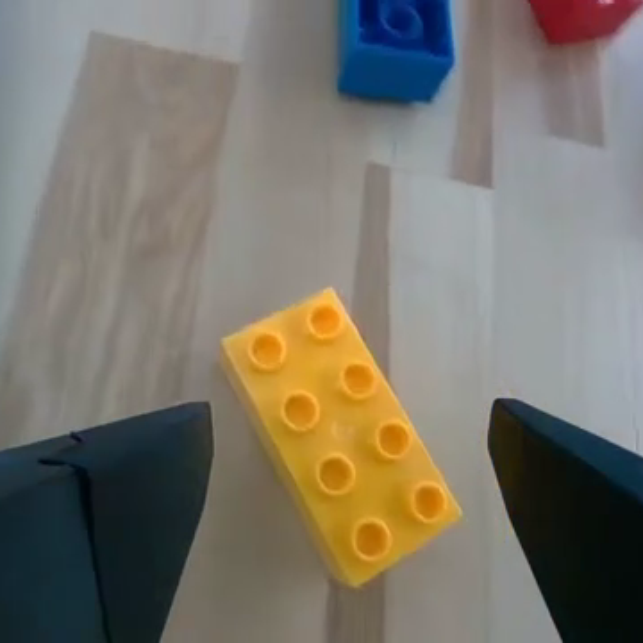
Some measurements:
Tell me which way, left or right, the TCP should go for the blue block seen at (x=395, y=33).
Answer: Right.
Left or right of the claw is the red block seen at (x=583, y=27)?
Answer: Right.
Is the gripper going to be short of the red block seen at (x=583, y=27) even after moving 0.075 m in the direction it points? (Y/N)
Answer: Y.
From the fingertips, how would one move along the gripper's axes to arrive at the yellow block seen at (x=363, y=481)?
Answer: 0.004 m right; 0.023 m down; 0.016 m forward.
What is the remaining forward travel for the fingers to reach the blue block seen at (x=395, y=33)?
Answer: 0.098 m.
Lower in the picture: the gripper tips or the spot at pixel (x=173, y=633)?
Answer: The spot at pixel (x=173, y=633).
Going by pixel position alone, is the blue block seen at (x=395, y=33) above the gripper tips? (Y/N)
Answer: Y.
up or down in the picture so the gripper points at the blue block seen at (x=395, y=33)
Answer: Up.
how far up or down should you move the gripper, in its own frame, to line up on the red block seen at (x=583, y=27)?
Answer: 0.087 m up.
